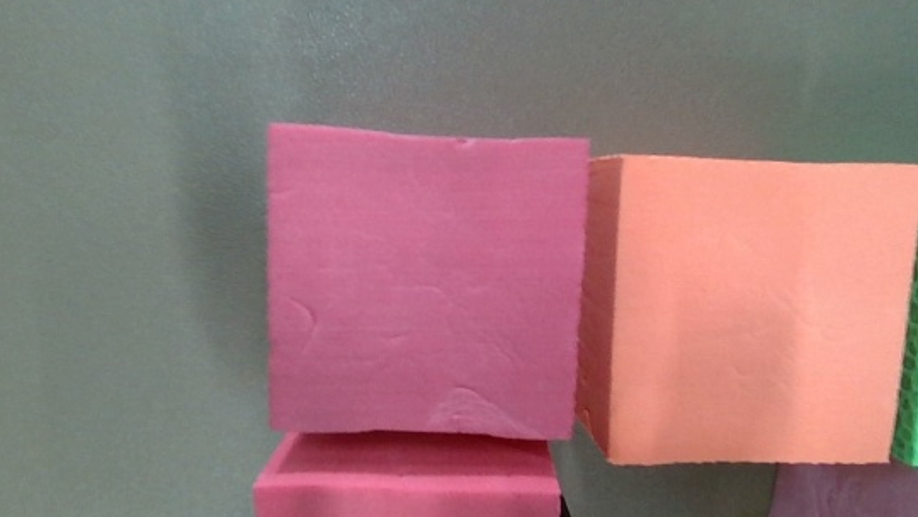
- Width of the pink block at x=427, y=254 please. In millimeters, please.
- 58 millimetres
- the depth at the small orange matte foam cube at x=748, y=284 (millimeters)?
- 121 millimetres
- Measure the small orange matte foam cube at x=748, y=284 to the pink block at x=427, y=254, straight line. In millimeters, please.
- 60 millimetres
